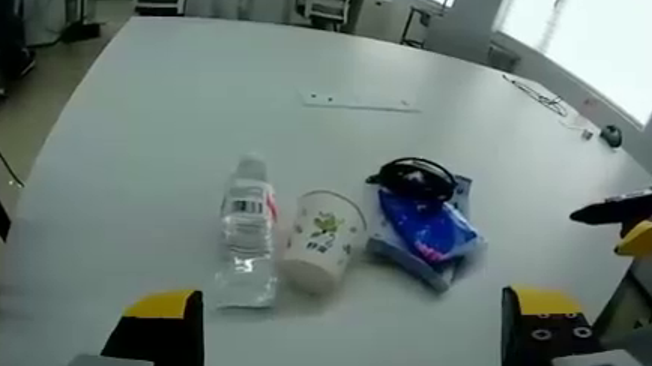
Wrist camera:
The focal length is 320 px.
Q1. To avoid crossing, the arm entering from the image's right edge should take which object, the blue packet at (422,233) or the paper cup?
[1] the paper cup [2] the blue packet
A1. [2] the blue packet

Q2. Should I tell a person facing the camera to turn to their right from the paper cup to find the blue packet at (422,233)?
[1] no [2] yes
A2. [1] no

